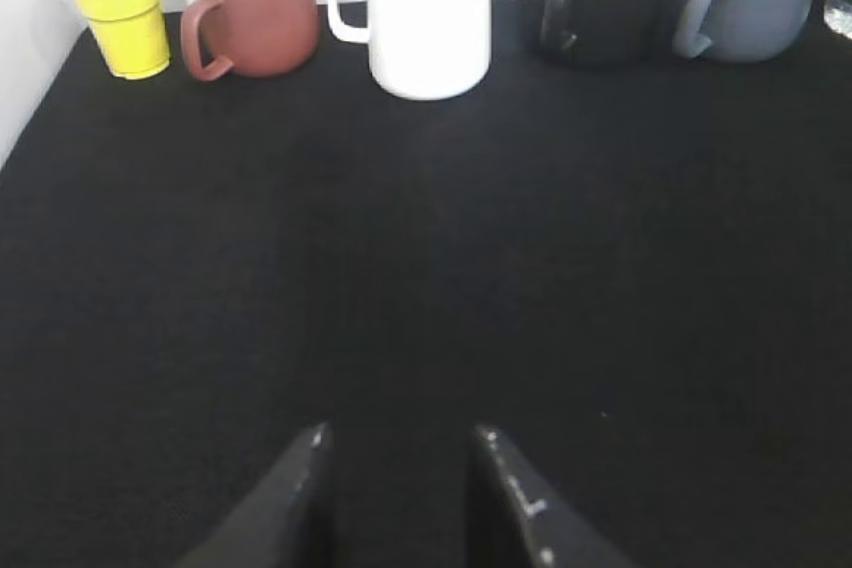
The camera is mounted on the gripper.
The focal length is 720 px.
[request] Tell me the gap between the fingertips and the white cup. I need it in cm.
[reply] 42.2
